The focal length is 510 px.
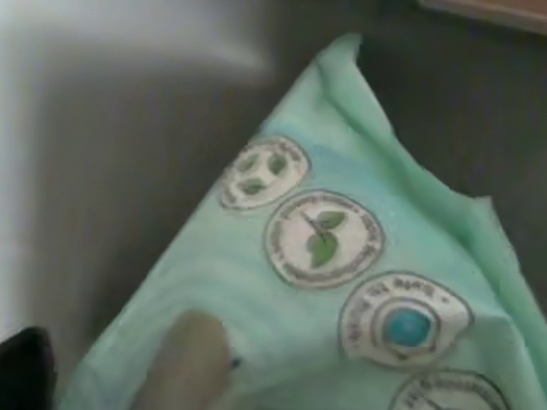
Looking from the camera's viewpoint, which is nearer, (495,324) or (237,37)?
(495,324)

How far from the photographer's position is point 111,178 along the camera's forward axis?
0.102m

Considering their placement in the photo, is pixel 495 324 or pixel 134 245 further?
pixel 134 245

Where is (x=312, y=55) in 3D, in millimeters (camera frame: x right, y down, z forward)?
(7, -29, 97)

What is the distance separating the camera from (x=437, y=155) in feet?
0.325

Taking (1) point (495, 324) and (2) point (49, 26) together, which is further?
(2) point (49, 26)

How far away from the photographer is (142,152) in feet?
0.334

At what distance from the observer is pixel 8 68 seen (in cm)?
10.2

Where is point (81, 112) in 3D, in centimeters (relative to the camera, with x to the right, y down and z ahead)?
(-3.9, -1.9, 10.2)

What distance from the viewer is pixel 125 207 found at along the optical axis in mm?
103

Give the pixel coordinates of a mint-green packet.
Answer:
(375, 286)

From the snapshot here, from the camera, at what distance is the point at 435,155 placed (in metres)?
0.099

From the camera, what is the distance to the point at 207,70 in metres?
0.099

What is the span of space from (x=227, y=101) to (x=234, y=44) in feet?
0.036

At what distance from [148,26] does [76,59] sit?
0.66 inches

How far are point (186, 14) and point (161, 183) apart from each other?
3.3 centimetres

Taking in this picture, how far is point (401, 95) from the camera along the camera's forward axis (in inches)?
3.86
